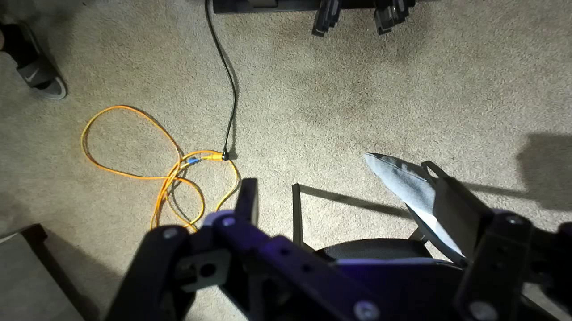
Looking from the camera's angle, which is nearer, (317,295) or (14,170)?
(317,295)

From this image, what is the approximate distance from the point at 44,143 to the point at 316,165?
1138mm

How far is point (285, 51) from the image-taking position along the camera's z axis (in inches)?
49.63

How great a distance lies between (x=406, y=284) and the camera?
8.9 centimetres

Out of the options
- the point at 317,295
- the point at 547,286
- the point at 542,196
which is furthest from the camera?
the point at 542,196

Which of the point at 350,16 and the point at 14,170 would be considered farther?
the point at 14,170

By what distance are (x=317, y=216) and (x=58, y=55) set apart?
1229mm

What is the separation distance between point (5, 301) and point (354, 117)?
1.376m

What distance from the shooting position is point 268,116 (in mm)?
1311

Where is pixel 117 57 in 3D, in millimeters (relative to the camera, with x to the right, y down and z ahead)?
(-667, -406, 1283)

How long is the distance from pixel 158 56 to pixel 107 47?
206 millimetres

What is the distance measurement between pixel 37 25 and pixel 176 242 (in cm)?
160.5

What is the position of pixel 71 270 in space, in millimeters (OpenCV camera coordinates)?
(-982, 499, 1488)

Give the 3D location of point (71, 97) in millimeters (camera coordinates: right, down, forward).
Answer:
(-878, -259, 1327)

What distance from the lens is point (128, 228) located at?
143.1 centimetres

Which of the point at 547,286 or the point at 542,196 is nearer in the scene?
the point at 547,286

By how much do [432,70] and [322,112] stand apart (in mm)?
446

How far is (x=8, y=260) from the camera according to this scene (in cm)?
118.1

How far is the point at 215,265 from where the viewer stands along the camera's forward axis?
11.4 centimetres

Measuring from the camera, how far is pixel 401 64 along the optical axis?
1249 mm

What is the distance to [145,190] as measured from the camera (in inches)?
54.62

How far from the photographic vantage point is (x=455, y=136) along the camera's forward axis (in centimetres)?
132.1

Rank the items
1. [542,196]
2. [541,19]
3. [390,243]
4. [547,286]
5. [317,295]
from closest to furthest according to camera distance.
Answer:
[317,295], [547,286], [390,243], [541,19], [542,196]
